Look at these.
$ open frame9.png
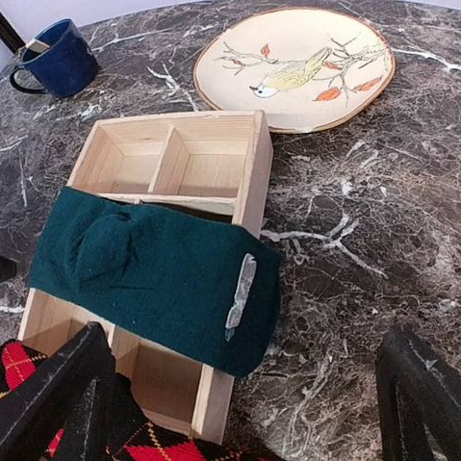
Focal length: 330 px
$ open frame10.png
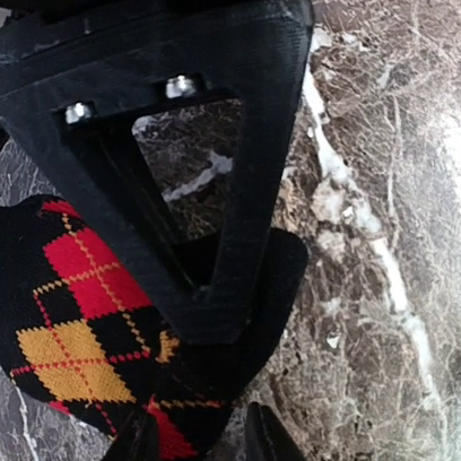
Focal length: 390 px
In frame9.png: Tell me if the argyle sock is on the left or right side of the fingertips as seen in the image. Left.
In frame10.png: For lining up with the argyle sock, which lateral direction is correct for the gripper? Left.
